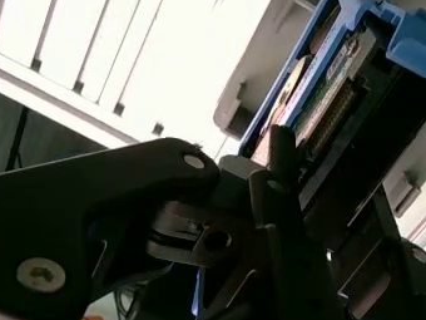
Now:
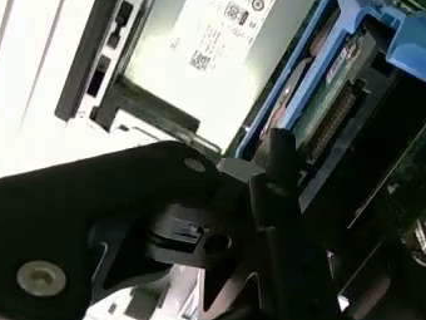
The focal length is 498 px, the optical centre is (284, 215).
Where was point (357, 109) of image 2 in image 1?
moved
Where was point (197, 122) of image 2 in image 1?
out of view
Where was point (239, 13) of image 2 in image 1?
out of view
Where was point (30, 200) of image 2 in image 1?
on the gripper
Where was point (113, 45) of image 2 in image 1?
out of view
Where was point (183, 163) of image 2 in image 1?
on the gripper
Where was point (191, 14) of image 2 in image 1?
out of view
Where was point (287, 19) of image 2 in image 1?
out of view
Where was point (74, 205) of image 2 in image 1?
on the gripper
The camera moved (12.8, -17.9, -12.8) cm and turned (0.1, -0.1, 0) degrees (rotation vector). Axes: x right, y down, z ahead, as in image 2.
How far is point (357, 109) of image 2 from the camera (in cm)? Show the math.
Same point in image 1: it moved, so can't triangulate
Estimated depth ≈ 12.9 cm
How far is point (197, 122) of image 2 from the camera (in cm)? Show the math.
Same point in image 1: out of view, so can't triangulate
Estimated depth ≈ 30.8 cm
